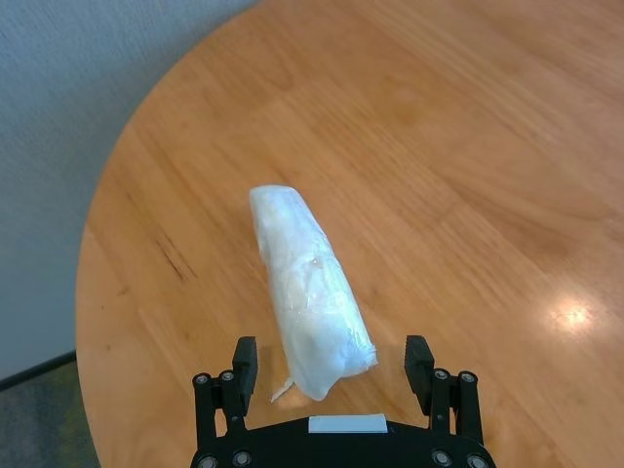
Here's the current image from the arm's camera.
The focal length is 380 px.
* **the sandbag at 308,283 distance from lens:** 0.208 m
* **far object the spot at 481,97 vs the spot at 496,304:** the spot at 481,97
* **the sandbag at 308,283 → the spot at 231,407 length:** 0.089 m
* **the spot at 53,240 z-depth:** 0.573 m
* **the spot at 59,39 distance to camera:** 0.343 m
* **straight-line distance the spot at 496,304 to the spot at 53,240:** 0.604 m
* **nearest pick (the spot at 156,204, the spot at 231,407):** the spot at 231,407
